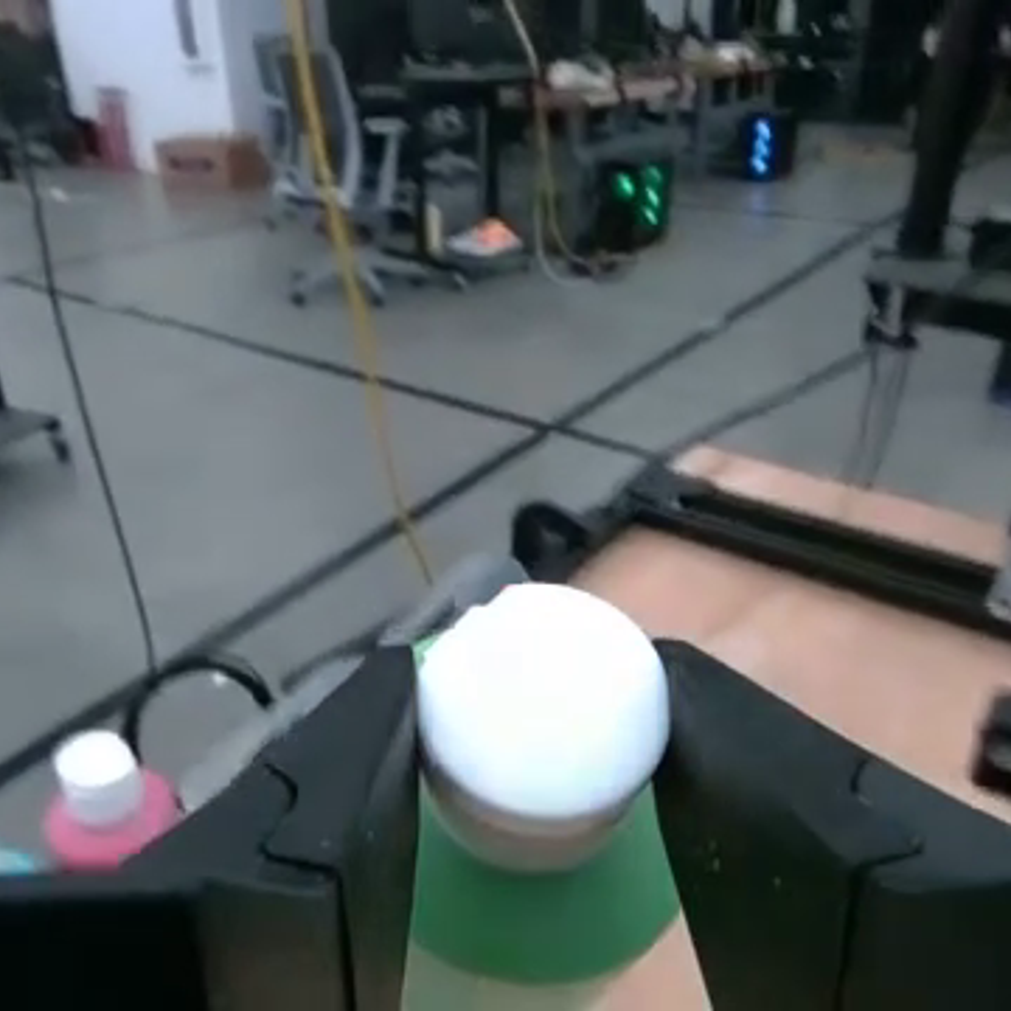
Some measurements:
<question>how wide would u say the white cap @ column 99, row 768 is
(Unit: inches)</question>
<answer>1.0 in</answer>
